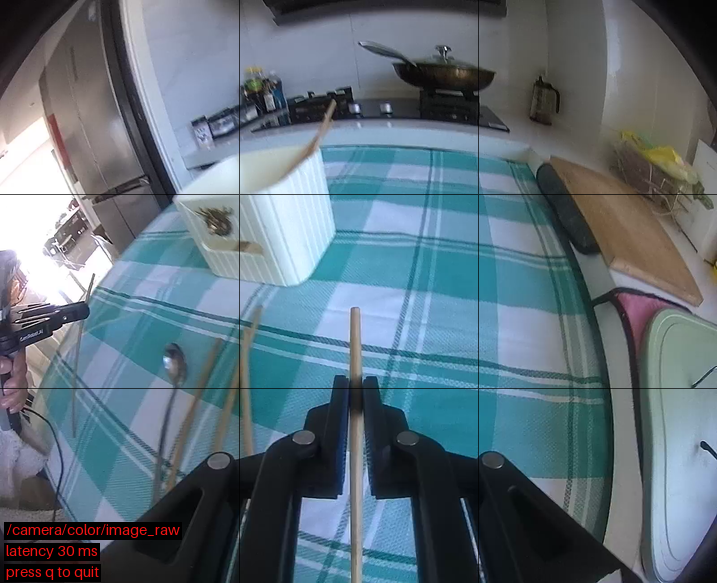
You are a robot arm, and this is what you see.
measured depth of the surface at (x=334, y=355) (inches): 10.0
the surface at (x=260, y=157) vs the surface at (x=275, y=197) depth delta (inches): 3.4
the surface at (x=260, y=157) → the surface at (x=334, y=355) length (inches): 10.9
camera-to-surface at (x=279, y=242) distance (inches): 10.4
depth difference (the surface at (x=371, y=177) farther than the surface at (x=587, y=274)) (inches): 9.0
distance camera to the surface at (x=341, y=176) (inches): 19.1
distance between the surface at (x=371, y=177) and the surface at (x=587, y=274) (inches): 15.5
